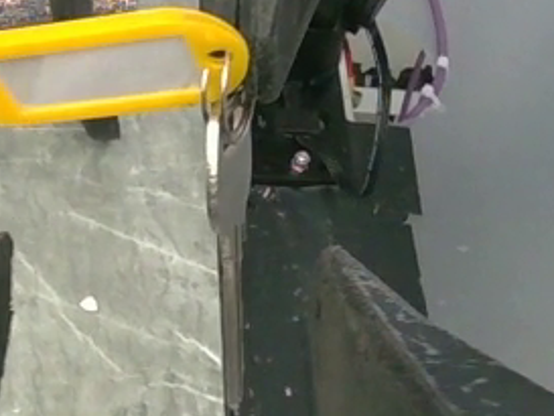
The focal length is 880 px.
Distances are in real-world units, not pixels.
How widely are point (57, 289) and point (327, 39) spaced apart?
8.67 inches

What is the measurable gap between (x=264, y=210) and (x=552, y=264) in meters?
0.180

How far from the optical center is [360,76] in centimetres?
59.0

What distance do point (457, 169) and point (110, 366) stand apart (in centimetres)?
25.7

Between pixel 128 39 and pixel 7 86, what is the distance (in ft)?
0.071

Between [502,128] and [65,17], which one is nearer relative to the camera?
[65,17]

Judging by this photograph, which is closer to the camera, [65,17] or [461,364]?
[461,364]

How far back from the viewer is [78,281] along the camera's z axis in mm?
483

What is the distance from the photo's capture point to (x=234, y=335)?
0.484m

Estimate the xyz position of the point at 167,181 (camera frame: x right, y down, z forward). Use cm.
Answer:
(-6.7, -1.6, 52.8)

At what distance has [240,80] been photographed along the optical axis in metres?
0.129

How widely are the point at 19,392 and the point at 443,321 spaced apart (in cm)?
24.0

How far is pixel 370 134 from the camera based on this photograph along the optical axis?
1.869 ft

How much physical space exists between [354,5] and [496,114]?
0.563ft

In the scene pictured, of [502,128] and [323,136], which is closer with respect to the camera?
[323,136]

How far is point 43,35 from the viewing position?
11.9cm

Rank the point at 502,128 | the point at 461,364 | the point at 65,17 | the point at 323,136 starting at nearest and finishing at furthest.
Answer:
1. the point at 461,364
2. the point at 65,17
3. the point at 323,136
4. the point at 502,128

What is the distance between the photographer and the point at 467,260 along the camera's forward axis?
1.777 feet

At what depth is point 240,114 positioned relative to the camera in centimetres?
13.4

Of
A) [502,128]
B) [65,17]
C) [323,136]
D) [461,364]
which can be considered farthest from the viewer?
[502,128]

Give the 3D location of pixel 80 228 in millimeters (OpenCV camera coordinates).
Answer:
(-114, 11, 499)

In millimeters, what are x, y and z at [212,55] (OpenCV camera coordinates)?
(-9, -21, 122)

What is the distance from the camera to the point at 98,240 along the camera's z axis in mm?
498
